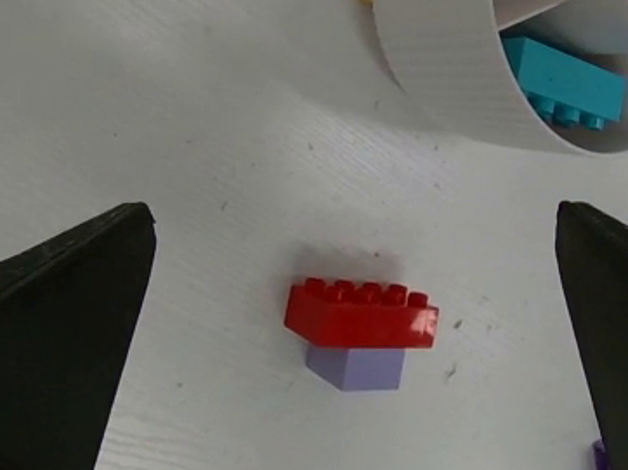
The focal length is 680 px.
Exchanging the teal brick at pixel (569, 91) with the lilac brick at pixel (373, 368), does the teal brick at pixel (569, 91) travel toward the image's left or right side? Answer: Left.
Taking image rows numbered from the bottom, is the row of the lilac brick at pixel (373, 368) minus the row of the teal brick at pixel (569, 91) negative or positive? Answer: Negative.
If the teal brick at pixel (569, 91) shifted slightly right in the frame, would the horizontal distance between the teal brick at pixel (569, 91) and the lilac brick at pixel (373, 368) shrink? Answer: No.
